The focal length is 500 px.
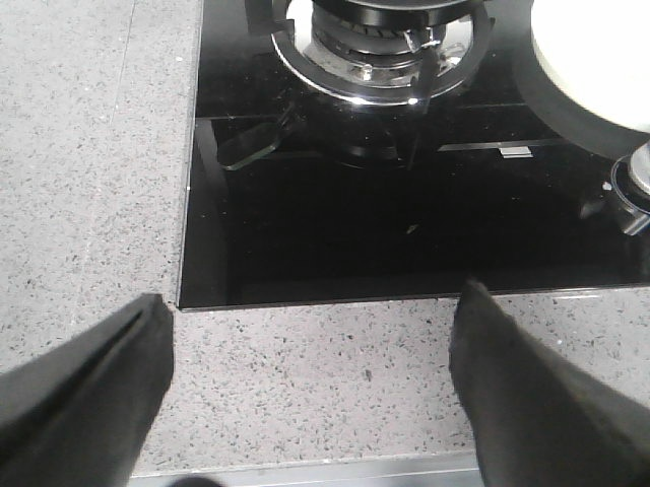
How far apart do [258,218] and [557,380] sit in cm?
26.5

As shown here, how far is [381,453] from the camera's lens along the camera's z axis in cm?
26.1

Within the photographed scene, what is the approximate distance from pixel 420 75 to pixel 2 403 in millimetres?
350

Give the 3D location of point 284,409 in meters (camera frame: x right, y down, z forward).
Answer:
(-0.022, 0.102, 0.271)

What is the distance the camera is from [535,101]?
0.384m

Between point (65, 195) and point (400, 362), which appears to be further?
point (65, 195)

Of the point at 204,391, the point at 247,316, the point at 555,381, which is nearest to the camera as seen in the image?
the point at 555,381

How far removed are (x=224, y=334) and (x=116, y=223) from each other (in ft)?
0.356

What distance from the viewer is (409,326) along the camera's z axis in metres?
0.296

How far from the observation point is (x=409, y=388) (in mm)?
278

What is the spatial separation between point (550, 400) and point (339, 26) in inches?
13.47

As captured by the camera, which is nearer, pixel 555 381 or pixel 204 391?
pixel 555 381

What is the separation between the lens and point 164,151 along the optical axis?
36.0 cm

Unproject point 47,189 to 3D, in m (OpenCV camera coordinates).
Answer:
(-0.190, -0.022, 0.342)

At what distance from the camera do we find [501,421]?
9.2 centimetres

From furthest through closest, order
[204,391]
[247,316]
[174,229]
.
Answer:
1. [174,229]
2. [247,316]
3. [204,391]

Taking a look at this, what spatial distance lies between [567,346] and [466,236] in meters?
0.086

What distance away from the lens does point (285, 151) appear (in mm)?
357

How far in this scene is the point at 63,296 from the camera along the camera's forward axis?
0.303 metres

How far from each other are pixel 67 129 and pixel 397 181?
244 mm

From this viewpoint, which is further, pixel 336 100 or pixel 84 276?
pixel 336 100

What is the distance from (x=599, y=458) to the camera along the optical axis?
0.068m

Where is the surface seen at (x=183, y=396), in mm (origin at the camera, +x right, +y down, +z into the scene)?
(-78, 96, 273)
